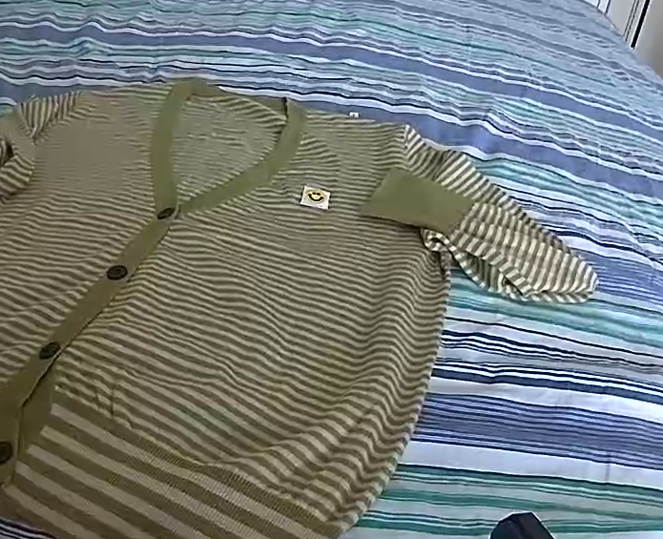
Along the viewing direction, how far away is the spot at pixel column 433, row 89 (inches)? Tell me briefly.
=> In camera coordinates, the spot at pixel column 433, row 89 has a depth of 30 in.
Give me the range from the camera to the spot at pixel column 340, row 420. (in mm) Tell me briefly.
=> From the lens, the spot at pixel column 340, row 420 is about 337 mm away.
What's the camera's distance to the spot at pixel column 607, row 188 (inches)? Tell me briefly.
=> From the lens, the spot at pixel column 607, row 188 is about 26 in away.
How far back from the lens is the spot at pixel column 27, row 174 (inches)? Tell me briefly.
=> The camera is separated from the spot at pixel column 27, row 174 by 20 in.
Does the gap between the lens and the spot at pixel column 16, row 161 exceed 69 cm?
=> no
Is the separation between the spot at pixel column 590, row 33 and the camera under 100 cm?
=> no
